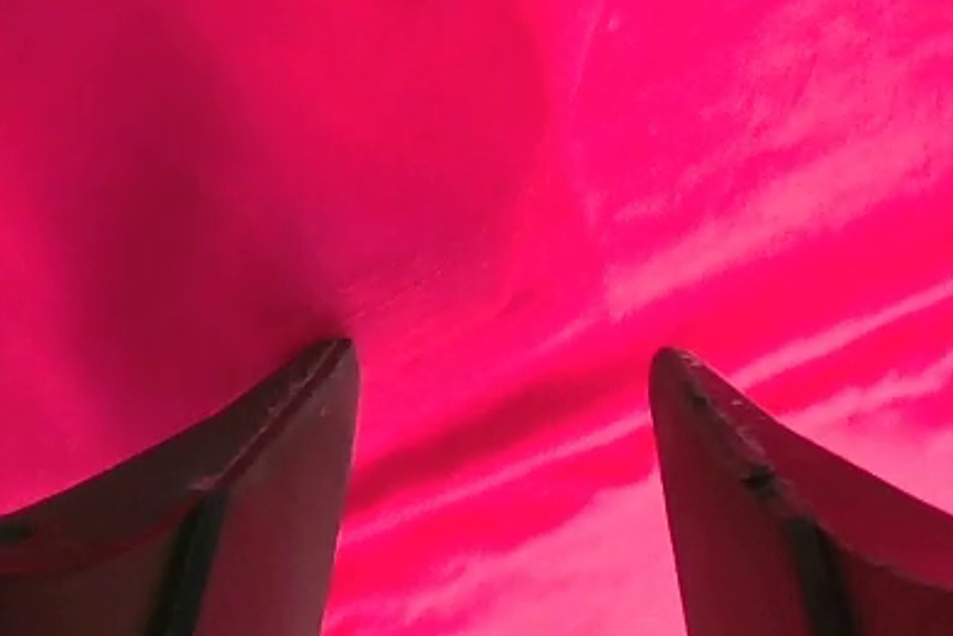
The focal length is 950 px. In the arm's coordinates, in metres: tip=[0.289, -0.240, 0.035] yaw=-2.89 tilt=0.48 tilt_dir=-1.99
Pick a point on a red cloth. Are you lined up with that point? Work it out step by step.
Red cloth: at (530, 20)
Spot straight below the gripper: (477, 323)
Error right in the picture ≈ 0.008 m
Error up in the picture ≈ 0.052 m
Picture right, in the arm's axes = (cos(yaw), sin(yaw)) = (cos(-2.89), sin(-2.89)) = (-0.969, -0.249)
Picture up, in the arm's axes = (-sin(yaw), cos(yaw)) = (0.249, -0.969)
Move = error right * picture right + error up * picture up = 0.008 * (-0.969, -0.249) + 0.052 * (0.249, -0.969) = (0.005, -0.052) m
New position = tip + move = (0.289, -0.240) + (0.005, -0.052) = (0.294, -0.292) m
Distance to move = sqrt(0.005^2 + (-0.052)^2) = 0.052 m
Lined up (within 0.02 m)? 0.052 >= 0.02, so no
